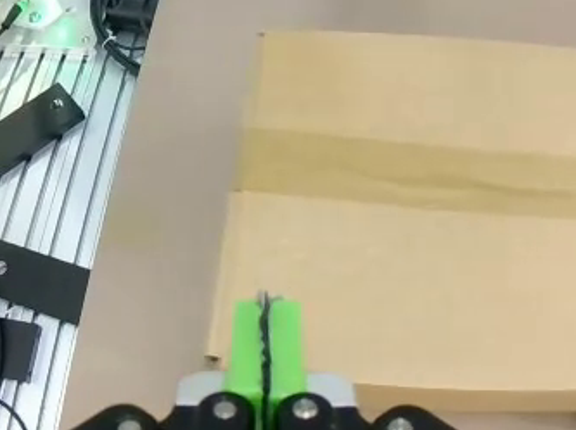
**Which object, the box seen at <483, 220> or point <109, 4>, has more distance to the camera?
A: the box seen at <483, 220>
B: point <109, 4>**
B

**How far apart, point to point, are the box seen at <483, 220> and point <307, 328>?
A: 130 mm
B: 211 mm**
A

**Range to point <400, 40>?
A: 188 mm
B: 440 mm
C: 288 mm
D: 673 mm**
B

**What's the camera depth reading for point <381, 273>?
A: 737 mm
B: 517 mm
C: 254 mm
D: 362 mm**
D

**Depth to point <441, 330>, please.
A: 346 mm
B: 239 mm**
A

